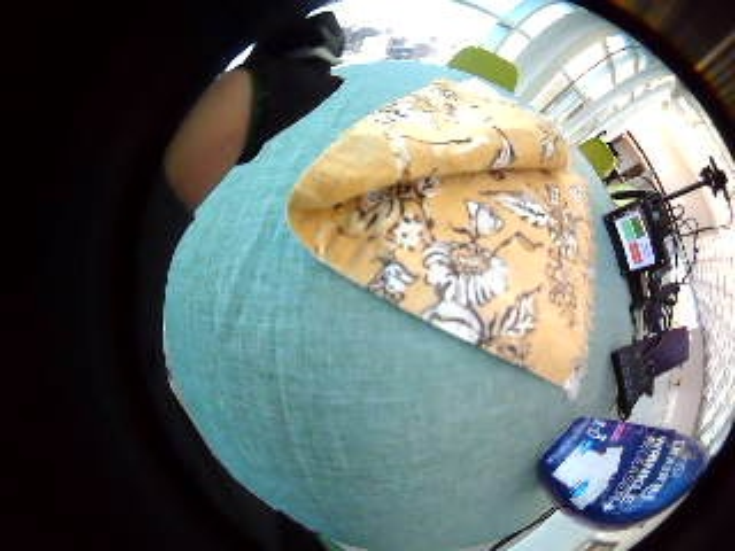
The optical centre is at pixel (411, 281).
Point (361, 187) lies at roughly 88 mm from the camera.
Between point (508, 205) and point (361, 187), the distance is 125 mm.
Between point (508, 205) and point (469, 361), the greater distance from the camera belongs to point (508, 205).
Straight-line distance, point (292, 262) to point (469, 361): 127 mm.
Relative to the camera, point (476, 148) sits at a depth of 96 mm.
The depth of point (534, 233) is 136 mm.
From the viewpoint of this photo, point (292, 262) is 95 mm away.
